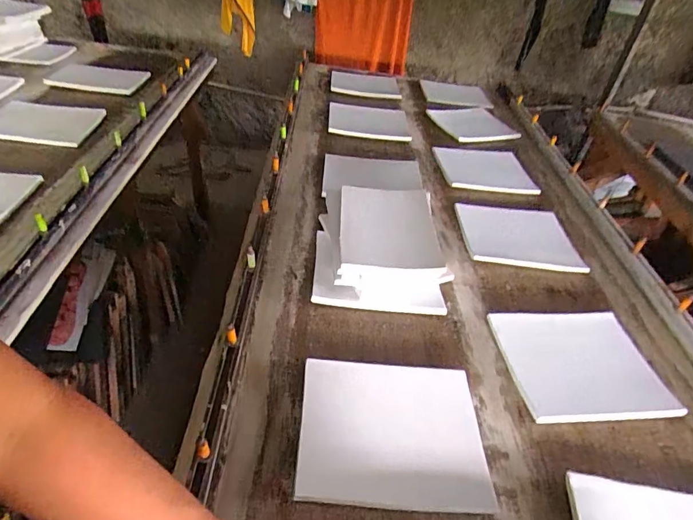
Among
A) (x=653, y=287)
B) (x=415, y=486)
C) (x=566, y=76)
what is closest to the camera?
(x=415, y=486)

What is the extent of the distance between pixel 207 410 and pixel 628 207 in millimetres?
1893

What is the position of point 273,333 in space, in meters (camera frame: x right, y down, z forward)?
(-0.130, 0.129, 0.785)

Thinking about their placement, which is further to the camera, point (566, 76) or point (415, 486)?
point (566, 76)

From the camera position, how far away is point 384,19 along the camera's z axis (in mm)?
1697

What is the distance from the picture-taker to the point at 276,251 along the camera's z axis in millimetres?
960

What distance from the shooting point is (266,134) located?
2538 millimetres

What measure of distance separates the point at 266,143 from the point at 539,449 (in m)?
2.357

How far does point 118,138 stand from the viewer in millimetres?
1094

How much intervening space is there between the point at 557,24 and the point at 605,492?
6.517 ft

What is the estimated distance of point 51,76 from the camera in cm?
130.8

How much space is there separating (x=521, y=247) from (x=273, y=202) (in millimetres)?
595

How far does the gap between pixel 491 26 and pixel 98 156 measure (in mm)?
1723

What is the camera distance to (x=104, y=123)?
1.216 metres

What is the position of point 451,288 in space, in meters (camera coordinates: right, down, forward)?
(0.214, 0.059, 0.906)

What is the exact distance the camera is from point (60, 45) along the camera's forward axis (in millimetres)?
1481

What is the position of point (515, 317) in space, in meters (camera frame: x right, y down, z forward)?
(0.322, 0.110, 0.843)

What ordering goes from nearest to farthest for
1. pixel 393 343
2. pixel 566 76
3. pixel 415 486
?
pixel 415 486 → pixel 393 343 → pixel 566 76

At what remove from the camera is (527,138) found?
1.393m

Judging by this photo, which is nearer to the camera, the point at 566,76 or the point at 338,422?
the point at 338,422

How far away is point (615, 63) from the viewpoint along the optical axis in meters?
2.068

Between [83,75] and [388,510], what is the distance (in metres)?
1.410

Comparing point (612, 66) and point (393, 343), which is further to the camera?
point (612, 66)
